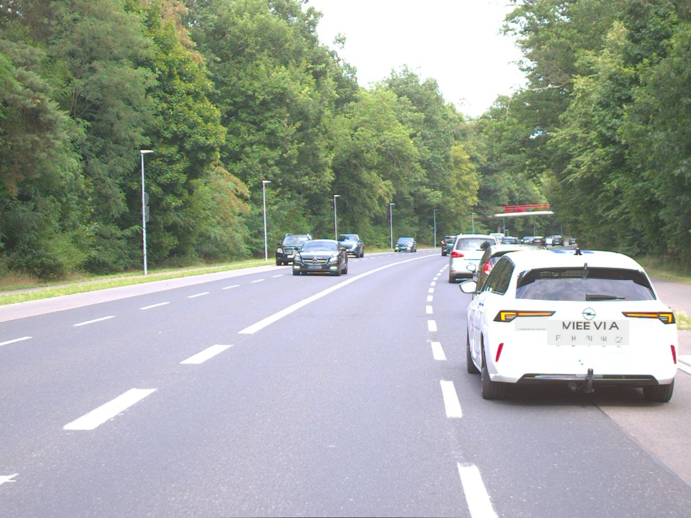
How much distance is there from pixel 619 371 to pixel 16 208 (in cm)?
4136

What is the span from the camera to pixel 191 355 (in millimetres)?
19066

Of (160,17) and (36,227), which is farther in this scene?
(160,17)

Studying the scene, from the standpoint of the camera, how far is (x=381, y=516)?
822cm

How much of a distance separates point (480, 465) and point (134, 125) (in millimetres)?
57306

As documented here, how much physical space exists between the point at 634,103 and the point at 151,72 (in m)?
20.5

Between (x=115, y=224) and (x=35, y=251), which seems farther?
(x=115, y=224)

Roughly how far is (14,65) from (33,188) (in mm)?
9389

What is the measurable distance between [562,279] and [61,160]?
40071mm

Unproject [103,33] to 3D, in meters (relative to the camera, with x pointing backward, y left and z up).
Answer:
(-64.63, 10.59, 9.80)

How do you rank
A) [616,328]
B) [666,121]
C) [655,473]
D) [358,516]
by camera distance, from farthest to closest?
[666,121]
[616,328]
[655,473]
[358,516]

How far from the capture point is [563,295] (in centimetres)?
1261

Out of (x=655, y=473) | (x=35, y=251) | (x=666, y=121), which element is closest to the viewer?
(x=655, y=473)

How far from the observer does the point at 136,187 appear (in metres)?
73.3

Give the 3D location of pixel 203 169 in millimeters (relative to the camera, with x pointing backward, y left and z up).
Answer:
(-75994, 7307, 4557)

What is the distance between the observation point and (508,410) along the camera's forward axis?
13.2m

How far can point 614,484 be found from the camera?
9410 millimetres

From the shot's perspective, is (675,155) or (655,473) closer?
(655,473)

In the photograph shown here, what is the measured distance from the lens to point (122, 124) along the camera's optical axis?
67651mm

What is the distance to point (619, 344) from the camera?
12.6 meters

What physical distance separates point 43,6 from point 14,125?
14.4 ft

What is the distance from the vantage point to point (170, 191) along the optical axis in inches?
2814

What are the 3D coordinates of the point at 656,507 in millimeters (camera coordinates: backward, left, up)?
(-8587, -1799, -1428)
